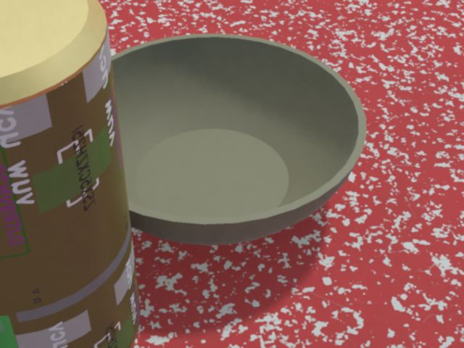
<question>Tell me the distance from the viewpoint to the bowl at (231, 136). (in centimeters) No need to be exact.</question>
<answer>33 centimeters</answer>
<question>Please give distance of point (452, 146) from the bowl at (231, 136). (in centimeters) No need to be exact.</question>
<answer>10 centimeters</answer>
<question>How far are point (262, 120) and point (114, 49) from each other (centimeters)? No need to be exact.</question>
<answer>10 centimeters</answer>
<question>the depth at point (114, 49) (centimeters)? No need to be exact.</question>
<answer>39 centimeters</answer>
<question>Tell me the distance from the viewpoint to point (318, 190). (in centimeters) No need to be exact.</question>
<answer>26 centimeters</answer>
